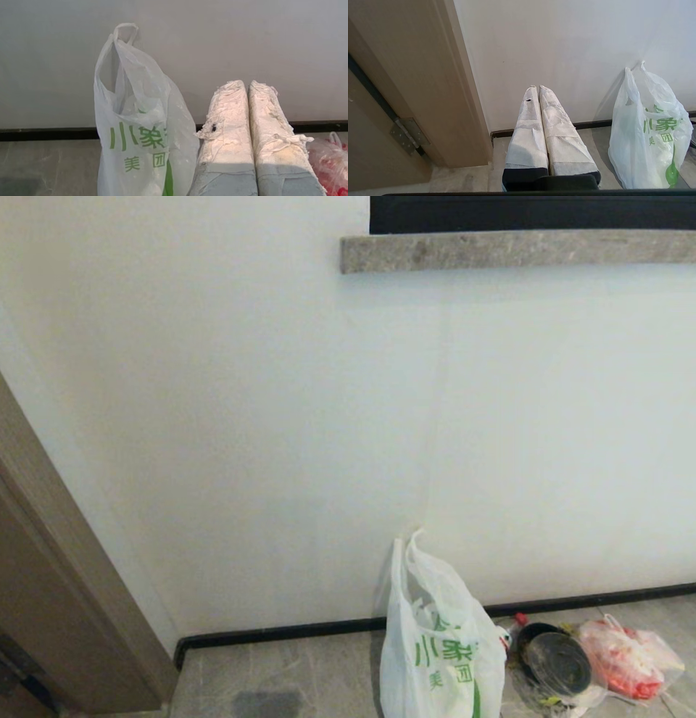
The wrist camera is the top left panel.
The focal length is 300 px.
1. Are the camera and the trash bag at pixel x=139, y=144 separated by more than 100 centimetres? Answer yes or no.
No.
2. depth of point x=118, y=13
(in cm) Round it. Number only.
68
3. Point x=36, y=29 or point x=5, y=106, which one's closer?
point x=36, y=29
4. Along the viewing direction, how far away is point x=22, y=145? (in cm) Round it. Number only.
99
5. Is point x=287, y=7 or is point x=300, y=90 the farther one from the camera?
point x=300, y=90
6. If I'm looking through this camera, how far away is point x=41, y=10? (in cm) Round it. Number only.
69
